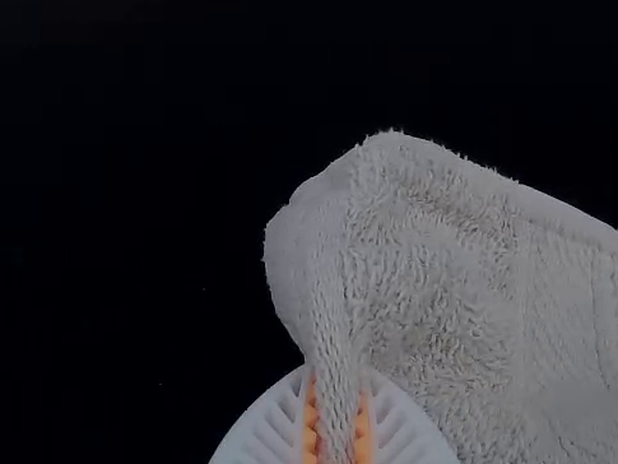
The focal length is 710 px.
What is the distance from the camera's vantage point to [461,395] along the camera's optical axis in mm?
148

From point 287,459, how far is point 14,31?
11.56 inches

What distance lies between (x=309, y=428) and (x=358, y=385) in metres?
0.016

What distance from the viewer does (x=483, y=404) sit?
0.148 m

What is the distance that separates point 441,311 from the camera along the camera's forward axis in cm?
15.4

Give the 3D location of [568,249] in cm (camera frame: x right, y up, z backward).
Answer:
(6.4, -0.4, -16.4)

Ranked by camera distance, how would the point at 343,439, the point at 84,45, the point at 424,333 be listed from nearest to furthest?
the point at 343,439, the point at 424,333, the point at 84,45

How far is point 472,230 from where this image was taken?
16.3cm

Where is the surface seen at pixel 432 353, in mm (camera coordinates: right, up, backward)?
(27, -27, -150)

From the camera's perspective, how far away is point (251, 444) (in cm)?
10.9

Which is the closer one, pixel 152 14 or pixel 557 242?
pixel 557 242

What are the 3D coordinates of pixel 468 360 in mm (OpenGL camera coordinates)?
(35, -28, -152)

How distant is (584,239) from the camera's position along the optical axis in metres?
0.164

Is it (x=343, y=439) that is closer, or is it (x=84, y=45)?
(x=343, y=439)

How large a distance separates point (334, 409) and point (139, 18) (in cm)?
24.6

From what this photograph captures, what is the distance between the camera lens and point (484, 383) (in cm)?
15.0

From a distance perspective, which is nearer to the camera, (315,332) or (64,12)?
(315,332)

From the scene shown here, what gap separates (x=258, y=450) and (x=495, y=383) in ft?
0.216

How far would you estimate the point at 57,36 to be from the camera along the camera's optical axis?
1.009 ft

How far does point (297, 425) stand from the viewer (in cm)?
11.4

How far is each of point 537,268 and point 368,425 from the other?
0.224 feet

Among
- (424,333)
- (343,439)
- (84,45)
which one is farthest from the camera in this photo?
(84,45)
